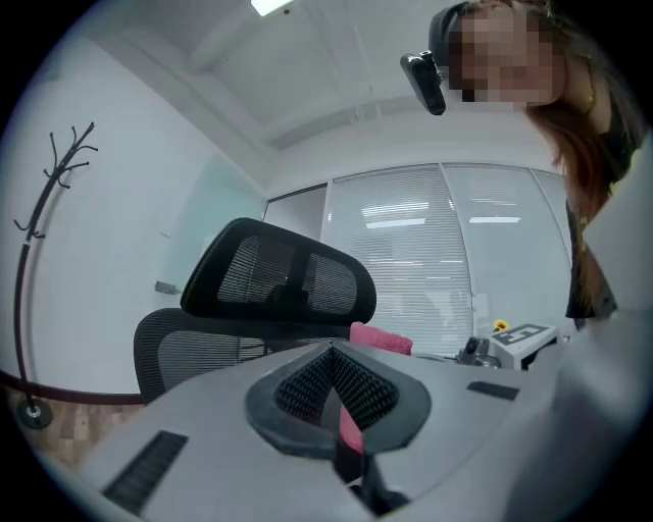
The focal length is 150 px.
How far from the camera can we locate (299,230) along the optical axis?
1.562 meters

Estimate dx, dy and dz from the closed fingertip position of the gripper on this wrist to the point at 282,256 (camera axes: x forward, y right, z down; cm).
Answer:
(15.8, -9.1, -6.6)

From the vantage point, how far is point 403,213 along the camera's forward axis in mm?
1142

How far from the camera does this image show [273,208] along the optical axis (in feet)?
6.081

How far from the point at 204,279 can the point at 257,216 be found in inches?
72.86

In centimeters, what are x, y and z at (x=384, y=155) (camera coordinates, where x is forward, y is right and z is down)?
(137.8, 58.2, -114.0)

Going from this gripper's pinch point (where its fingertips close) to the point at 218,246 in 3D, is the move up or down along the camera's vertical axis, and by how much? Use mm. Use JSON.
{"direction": "up", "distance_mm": 75}

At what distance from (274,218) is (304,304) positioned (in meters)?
1.722

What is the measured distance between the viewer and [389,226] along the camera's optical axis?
1157 mm

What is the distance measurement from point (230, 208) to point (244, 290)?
1621 mm

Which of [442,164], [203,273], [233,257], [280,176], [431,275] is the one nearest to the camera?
[203,273]

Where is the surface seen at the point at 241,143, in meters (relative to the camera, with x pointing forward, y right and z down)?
(1.605, -1.185, -1.632)

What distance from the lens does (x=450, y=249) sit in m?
0.928

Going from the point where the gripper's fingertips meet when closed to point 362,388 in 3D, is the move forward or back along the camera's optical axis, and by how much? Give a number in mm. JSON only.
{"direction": "back", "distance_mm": 36}

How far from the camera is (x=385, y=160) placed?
4.442 ft

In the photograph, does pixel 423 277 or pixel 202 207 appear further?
pixel 202 207

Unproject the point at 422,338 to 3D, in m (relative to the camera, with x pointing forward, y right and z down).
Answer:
(0.837, 0.600, 0.485)

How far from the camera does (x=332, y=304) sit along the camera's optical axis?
327 mm

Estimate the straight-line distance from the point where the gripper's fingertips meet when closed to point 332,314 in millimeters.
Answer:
230

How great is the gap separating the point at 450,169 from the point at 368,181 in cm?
80.0

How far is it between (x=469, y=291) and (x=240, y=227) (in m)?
1.238

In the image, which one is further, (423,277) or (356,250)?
(356,250)

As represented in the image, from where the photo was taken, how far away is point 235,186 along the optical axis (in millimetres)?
1464

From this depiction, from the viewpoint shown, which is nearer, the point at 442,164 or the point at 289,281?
the point at 289,281

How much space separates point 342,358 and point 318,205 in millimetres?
1599

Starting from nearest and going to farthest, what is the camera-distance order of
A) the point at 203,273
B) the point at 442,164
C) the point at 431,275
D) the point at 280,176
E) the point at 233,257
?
the point at 203,273 → the point at 233,257 → the point at 431,275 → the point at 442,164 → the point at 280,176

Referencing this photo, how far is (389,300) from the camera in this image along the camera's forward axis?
0.999m
